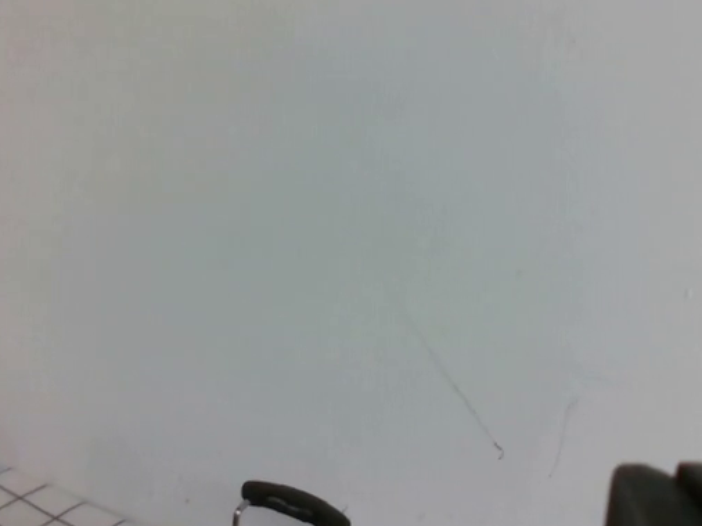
depth of the spot at <492, 276>
(Unit: cm) 55.2
Estimate depth: the spot at <140, 303>. (Unit: cm) 69.3
What's the depth of the spot at <380, 141> in this frame? (Unit: cm) 56.5
Which is more close to camera, the spot at <21, 69> or the spot at <452, 256>? spot at <452, 256>
Which has the larger depth value, the spot at <180, 130> or the spot at <87, 429>? spot at <87, 429>
What distance is there between the spot at <380, 141> and the spot at <87, 429>? (Unit: cm) 39.6
